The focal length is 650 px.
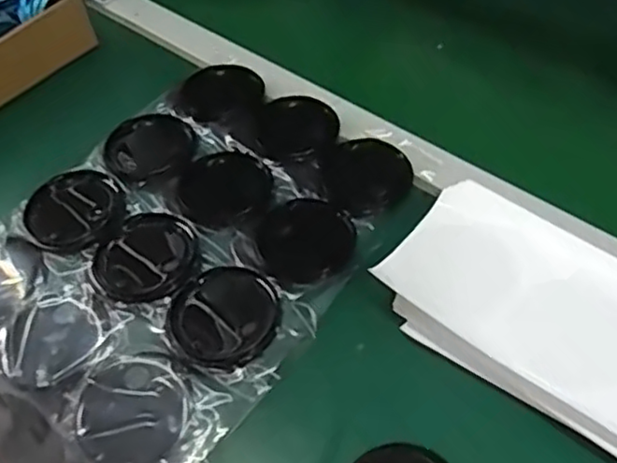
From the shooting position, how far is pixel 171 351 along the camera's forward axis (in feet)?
1.510

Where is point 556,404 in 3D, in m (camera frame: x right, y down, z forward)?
(0.157, 0.109, 0.404)

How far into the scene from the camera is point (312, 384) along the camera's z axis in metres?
0.444

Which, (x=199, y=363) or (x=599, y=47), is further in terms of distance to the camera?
(x=599, y=47)

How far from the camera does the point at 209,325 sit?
46.7 cm

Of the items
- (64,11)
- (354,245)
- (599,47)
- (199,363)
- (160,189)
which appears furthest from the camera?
(599,47)

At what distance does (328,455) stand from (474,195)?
213 millimetres

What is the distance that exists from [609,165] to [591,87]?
0.127 m

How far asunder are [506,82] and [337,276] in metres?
0.601

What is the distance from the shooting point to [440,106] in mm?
993

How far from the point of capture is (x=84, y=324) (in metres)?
0.478

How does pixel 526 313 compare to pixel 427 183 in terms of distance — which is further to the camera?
pixel 427 183

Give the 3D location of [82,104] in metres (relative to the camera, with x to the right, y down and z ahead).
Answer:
(-0.230, -0.130, 0.689)

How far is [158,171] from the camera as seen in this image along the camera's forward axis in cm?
56.3

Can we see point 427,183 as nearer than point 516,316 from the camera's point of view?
No

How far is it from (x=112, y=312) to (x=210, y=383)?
93 mm

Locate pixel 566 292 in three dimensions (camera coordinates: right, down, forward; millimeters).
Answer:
(176, 41, 433)

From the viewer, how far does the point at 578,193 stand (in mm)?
1006

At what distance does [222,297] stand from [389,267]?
12.2 centimetres

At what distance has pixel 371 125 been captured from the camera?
580mm

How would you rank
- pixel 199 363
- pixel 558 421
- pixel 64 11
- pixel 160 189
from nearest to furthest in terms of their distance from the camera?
pixel 558 421 → pixel 199 363 → pixel 160 189 → pixel 64 11

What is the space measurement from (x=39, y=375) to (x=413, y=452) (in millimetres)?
257

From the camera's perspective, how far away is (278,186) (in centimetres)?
54.3
